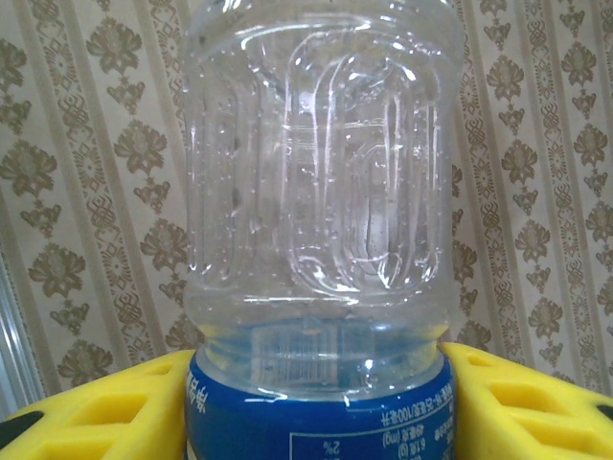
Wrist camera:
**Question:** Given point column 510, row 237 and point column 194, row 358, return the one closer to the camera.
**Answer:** It looks like point column 194, row 358 is nearer.

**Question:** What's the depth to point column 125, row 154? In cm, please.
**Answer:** It's roughly 49.9 cm from the lens.

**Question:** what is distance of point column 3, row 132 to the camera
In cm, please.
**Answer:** 47.1 cm, roughly.

